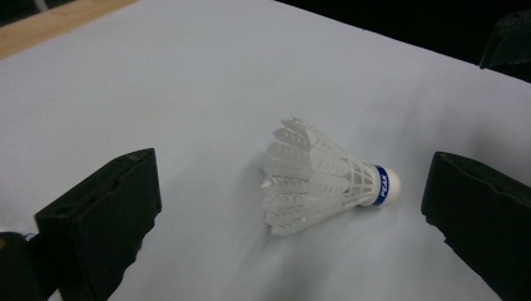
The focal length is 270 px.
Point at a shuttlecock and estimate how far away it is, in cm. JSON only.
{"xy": [326, 179], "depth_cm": 12.5}
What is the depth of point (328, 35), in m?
0.31
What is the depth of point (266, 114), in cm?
21.9
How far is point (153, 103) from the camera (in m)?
0.21
